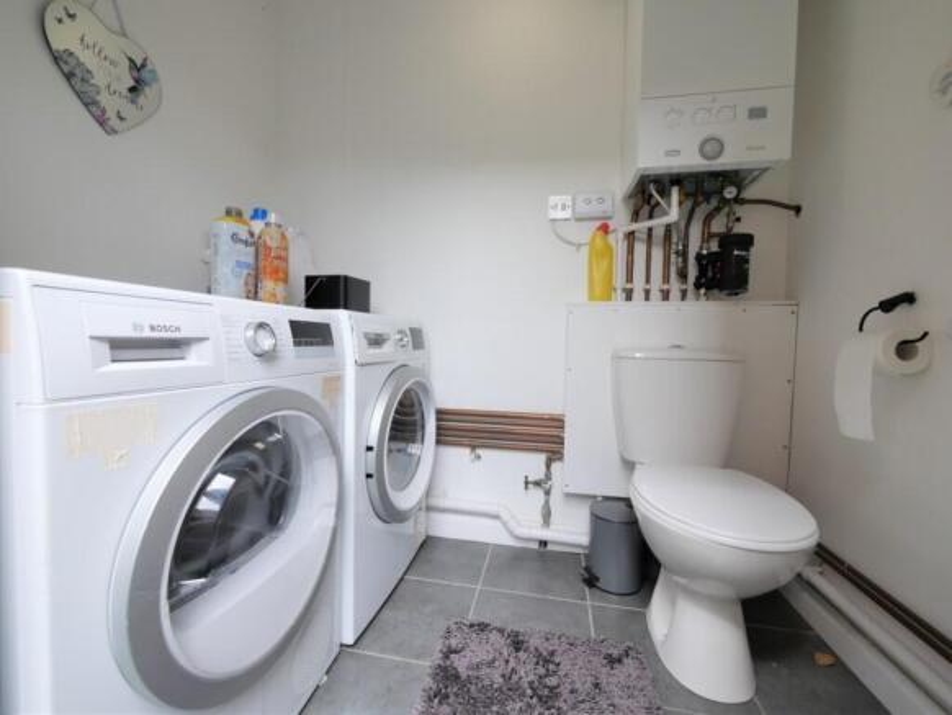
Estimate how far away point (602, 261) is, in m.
1.316
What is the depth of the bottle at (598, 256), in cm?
134.8
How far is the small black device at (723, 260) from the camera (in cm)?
122.9
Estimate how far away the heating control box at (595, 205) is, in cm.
140.4
